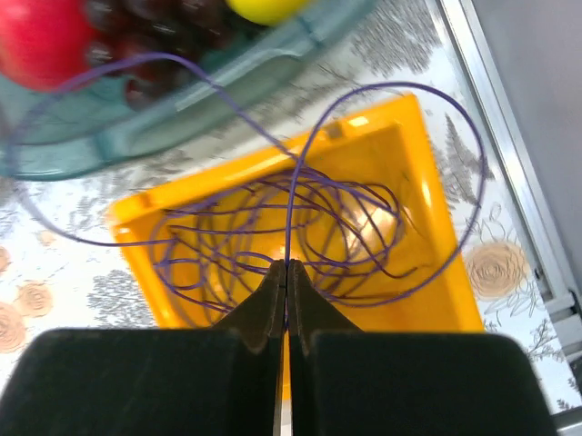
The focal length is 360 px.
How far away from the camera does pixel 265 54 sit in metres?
0.138

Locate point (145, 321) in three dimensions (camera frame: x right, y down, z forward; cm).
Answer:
(-10.7, 7.3, 26.3)

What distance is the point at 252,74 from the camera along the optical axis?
0.142 metres

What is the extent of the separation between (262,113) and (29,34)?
12.0 centimetres

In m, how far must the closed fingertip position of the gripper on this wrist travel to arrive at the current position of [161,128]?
0.080

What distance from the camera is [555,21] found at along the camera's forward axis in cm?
17.9

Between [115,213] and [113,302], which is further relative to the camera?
[113,302]

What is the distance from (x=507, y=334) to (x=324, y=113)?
19.6 cm

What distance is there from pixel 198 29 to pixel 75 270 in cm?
19.2

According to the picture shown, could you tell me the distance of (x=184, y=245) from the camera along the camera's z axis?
237mm

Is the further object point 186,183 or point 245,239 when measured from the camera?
point 245,239

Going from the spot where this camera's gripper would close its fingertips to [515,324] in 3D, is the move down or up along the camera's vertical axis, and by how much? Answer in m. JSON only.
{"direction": "down", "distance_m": 0.051}

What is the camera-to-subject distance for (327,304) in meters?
0.096

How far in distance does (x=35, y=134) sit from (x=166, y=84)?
0.122 m

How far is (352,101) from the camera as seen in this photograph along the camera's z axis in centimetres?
21.8

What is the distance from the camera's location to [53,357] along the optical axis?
3.2 cm

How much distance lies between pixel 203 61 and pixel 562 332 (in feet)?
1.013

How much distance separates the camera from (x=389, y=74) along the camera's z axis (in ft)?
0.700

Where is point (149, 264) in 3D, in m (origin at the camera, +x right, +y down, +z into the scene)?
(-0.081, 0.025, 0.205)

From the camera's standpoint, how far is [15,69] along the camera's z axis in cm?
16.8

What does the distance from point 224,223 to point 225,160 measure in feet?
0.136

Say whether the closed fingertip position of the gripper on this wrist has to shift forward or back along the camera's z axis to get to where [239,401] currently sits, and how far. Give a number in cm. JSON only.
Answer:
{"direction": "back", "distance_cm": 10.9}

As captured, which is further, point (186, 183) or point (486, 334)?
point (186, 183)

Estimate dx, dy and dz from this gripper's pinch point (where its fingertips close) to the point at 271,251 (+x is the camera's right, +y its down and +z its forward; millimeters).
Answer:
(-12, 0, 90)

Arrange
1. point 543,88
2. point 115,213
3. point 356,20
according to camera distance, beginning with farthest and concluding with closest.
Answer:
point 543,88, point 115,213, point 356,20

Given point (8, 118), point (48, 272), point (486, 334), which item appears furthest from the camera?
point (48, 272)

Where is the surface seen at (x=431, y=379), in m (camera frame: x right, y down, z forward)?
(0.012, 0.014, 0.031)
